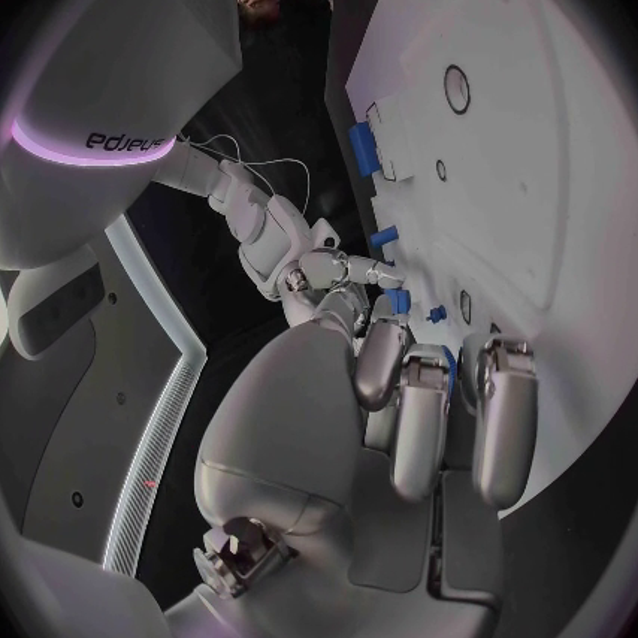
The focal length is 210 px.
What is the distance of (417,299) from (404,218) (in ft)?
0.31

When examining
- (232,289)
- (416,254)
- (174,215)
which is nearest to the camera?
(416,254)

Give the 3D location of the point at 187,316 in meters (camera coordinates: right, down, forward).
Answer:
(-1.287, -0.033, 1.757)

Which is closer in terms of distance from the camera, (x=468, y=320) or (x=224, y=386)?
(x=468, y=320)

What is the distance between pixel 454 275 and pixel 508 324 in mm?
60

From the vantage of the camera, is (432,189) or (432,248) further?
(432,248)

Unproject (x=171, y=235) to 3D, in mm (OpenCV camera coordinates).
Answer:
(-1169, -536, 1319)

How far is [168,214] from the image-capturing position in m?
1.15

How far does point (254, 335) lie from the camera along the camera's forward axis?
1599 millimetres

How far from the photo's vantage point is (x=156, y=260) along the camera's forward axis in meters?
1.45

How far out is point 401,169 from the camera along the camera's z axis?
0.16m

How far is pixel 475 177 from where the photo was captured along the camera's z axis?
0.250 feet

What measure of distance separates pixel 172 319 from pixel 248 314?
79.6 cm

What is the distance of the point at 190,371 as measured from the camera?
5.409 feet

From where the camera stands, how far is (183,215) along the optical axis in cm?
118.4

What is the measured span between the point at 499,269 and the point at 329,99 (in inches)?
24.04

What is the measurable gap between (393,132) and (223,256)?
57.19 inches

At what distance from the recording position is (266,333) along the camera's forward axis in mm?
1491

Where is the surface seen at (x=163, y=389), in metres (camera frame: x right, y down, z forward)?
(-1.285, 0.449, 1.355)

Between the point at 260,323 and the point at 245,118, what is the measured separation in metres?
1.23

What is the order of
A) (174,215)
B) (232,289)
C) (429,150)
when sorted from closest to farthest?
(429,150)
(174,215)
(232,289)

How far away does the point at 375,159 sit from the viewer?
0.23m
